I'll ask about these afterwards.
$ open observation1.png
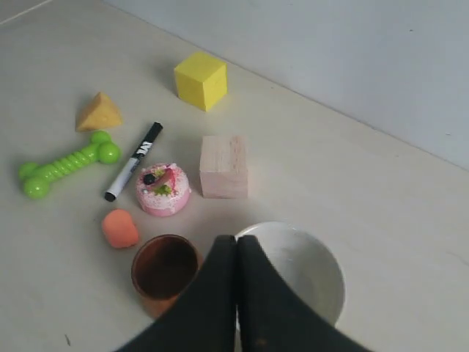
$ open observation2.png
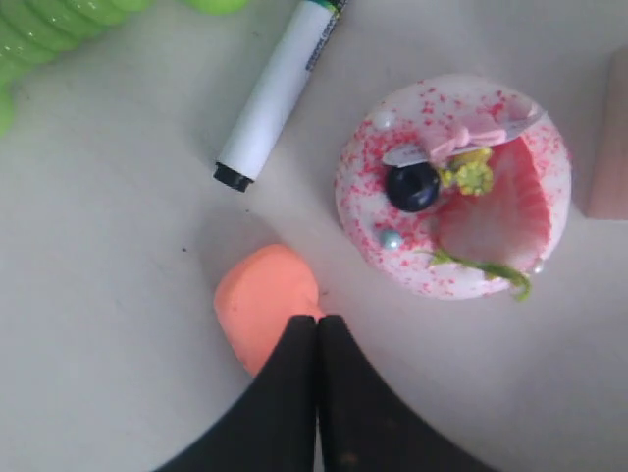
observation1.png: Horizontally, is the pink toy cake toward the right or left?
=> left
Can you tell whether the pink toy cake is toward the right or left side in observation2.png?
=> right
